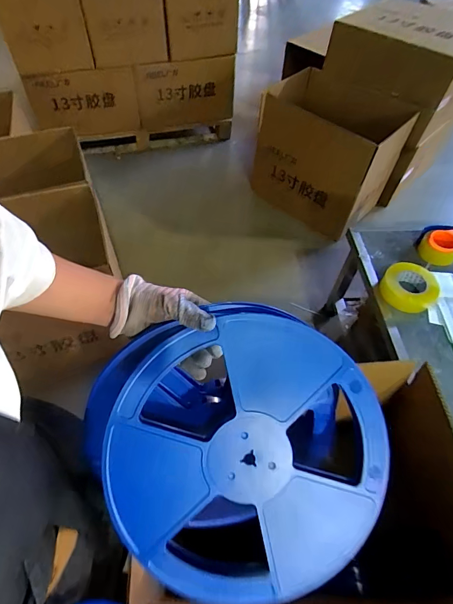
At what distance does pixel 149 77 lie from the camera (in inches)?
71.40

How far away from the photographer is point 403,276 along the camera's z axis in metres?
1.039

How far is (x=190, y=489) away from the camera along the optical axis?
41.5cm

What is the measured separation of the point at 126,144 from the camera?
81.51 inches

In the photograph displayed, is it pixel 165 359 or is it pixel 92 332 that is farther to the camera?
pixel 92 332

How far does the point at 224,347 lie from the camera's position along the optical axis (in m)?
0.421

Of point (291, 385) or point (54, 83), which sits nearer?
point (291, 385)

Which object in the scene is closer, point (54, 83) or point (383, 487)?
point (383, 487)

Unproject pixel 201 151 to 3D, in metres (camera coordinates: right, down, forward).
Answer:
(-0.156, -0.928, 2.154)

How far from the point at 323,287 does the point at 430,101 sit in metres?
0.850

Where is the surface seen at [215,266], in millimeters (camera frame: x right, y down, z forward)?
(-58, -178, 1791)

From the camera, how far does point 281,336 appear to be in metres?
0.425

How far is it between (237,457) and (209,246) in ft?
4.709

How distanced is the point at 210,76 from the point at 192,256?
3.199 ft

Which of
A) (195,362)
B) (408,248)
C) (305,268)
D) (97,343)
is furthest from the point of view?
(305,268)

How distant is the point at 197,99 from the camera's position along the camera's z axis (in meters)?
1.957

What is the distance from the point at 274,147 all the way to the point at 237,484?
5.114 ft

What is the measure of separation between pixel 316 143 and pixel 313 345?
1315mm

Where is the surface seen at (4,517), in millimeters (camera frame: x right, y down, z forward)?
(-123, 119, 198)

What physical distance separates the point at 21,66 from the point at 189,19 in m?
0.854

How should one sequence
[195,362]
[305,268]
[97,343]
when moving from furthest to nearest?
1. [305,268]
2. [97,343]
3. [195,362]

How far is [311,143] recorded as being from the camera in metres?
1.521

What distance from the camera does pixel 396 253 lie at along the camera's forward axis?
3.710 feet
